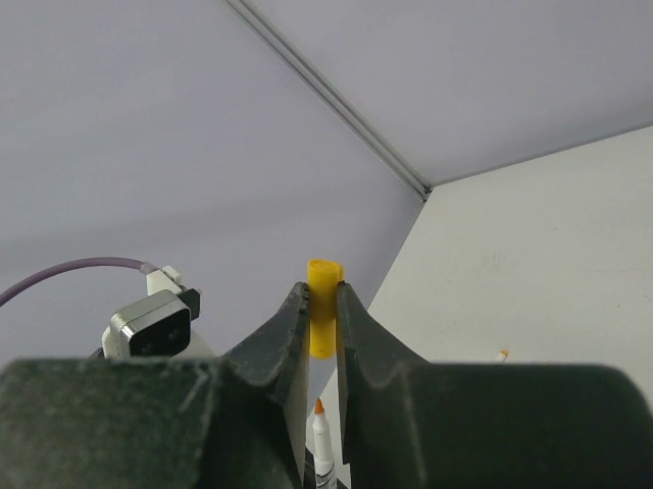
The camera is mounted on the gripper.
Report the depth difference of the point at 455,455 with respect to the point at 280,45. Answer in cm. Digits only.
-82.2
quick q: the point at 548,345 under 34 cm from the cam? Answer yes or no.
No
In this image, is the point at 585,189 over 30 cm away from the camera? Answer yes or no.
Yes
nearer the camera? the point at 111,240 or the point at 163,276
point at 163,276
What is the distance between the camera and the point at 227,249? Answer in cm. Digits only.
76.8
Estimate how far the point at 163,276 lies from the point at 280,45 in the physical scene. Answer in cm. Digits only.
73.0
